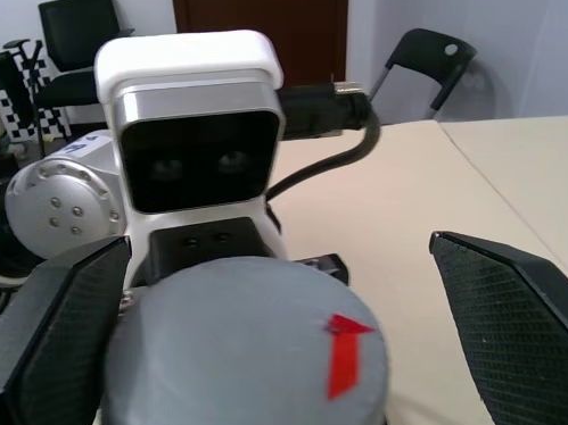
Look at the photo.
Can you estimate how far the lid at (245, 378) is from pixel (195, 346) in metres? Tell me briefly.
approx 0.011 m
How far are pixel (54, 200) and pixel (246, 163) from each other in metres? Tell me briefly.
Close to 0.140 m.
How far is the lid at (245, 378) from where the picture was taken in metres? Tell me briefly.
Close to 0.069 m.
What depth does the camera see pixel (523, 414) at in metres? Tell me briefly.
Roughly 0.073 m.
